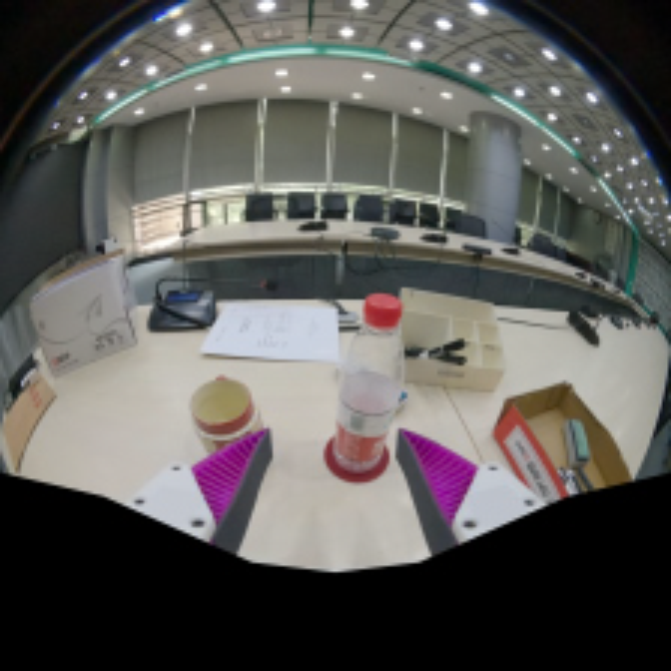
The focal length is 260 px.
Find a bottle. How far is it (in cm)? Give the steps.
Position in the image: (372, 375)
Opposite edges: (343, 380), (399, 389)
Span in pixels = sqrt((399 - 343)^2 + (389 - 380)^2) = 57 px
Physical span: about 5.1 cm
Depth = focal length * physical span / span in pixels = 260 * 5.1 / 57 = 23.3 cm
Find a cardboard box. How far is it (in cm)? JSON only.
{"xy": [522, 420], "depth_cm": 29.3}
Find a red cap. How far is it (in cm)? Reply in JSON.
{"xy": [381, 310], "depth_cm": 19.9}
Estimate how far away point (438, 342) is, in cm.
49.9
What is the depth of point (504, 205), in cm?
319.1
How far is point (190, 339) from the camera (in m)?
0.55
